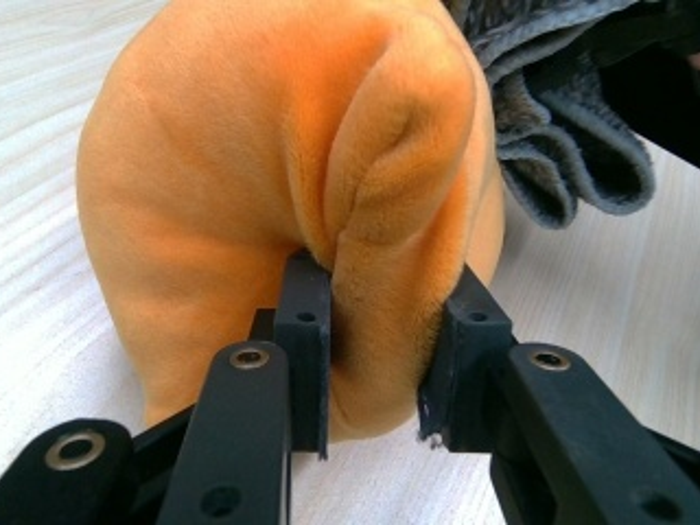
<question>Is it the case that the point at (287, 403) is closer to the camera than the point at (38, 274)? Return a boolean.</question>
<answer>True</answer>
<question>Compute the norm of the vector from the orange cloth at (285, 184) to the point at (287, 403). Answer in cm. Digits only.</question>
<answer>3.8</answer>
<question>camera to the orange cloth at (285, 184) distance pls
Answer in cm. Digits only.</question>
<answer>8.2</answer>
<question>Guess how far the point at (130, 75) is from the lens. Answer in cm. Digits only.</question>
<answer>8.0</answer>
<question>How much is the distance from the point at (300, 138) to the point at (235, 281)? Answer in cm. Digits only.</question>
<answer>3.5</answer>
